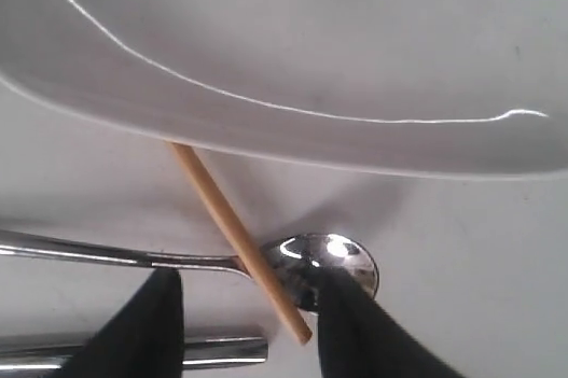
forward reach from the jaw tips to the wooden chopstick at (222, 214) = 65 mm
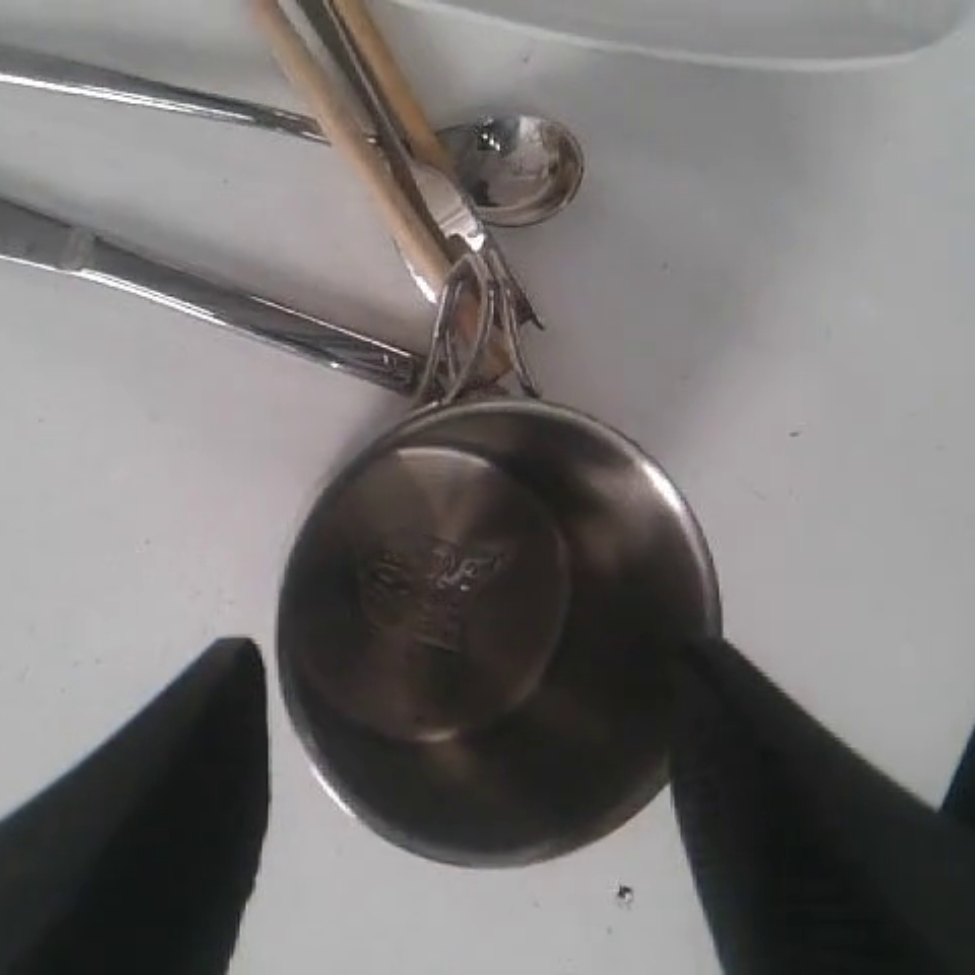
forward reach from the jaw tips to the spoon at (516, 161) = 158 mm
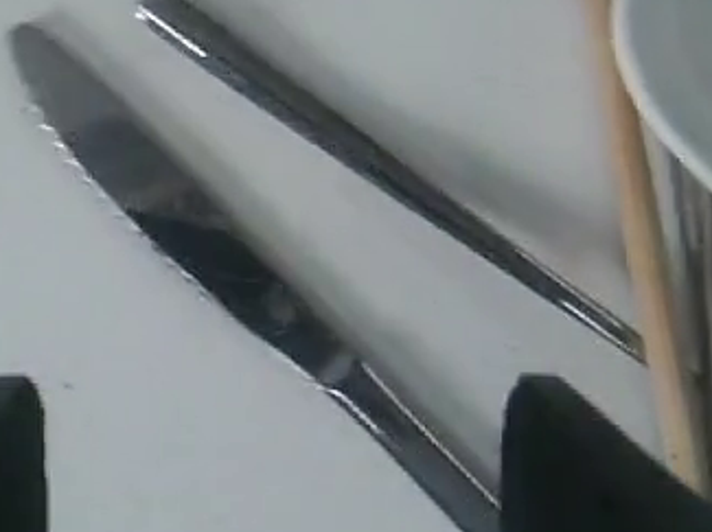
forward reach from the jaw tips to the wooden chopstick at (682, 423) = 96 mm
